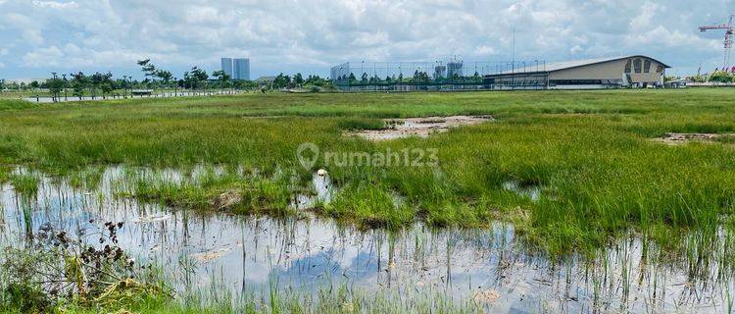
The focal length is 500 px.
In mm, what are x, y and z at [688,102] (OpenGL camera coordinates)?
(24460, 4145, -38375)

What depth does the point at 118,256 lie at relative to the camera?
5.44 m

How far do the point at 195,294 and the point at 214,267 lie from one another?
3.53ft

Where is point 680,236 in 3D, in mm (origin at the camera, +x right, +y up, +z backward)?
(4030, -1028, -6480)

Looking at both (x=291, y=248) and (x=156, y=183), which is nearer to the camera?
(x=291, y=248)

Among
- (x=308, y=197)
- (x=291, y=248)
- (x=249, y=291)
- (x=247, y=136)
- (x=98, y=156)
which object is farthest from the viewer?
(x=247, y=136)

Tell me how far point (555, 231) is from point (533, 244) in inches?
14.2

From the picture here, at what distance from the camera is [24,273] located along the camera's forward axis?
507 centimetres

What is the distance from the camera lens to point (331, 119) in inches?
966

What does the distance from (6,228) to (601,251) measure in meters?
8.48

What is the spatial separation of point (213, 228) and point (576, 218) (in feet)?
17.7

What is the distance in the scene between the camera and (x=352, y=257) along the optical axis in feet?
21.3

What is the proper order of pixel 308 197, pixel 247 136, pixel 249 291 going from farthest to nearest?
1. pixel 247 136
2. pixel 308 197
3. pixel 249 291

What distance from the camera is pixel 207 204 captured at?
8984mm

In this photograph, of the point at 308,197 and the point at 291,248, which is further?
the point at 308,197

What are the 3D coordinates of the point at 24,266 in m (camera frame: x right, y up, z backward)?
(-3.48, -1.11, -5.11)

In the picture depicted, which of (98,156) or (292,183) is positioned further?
(98,156)

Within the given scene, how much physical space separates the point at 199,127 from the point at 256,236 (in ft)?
47.0

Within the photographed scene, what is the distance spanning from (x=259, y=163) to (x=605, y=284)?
28.9 ft

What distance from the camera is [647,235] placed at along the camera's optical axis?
21.4 feet

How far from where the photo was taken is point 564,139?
14695 mm

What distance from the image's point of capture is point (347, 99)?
5447cm

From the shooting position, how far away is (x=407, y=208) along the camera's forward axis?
8141 mm
